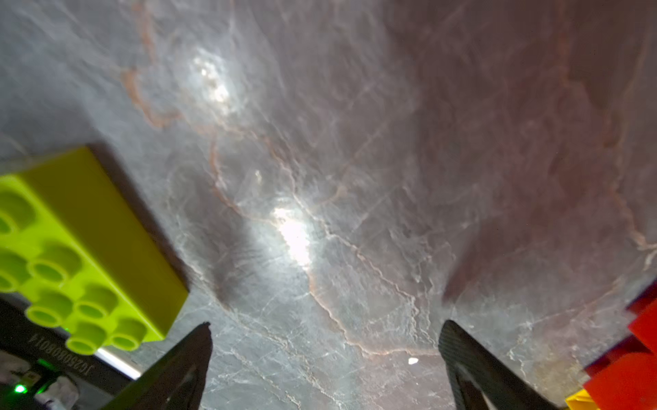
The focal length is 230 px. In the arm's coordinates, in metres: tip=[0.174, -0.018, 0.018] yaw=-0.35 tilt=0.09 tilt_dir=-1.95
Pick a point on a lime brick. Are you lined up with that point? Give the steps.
Lime brick: at (81, 255)
Where the gripper would land: (324, 307)
Error right in the picture ~ -0.066 m
Error up in the picture ~ 0.047 m
Picture right, in the arm's axes = (cos(yaw), sin(yaw)) = (cos(-0.35), sin(-0.35)) = (0.939, -0.343)
Picture up, in the arm's axes = (-sin(yaw), cos(yaw)) = (0.343, 0.939)
Move = error right * picture right + error up * picture up = -0.066 * (0.939, -0.343) + 0.047 * (0.343, 0.939) = (-0.046, 0.067) m
Goal = tip + move = (0.174, -0.018) + (-0.046, 0.067) = (0.128, 0.049) m
Distance to move = sqrt((-0.046)**2 + 0.067**2) = 0.081 m
Lined up (within 0.02 m)? 0.081 >= 0.02, so no
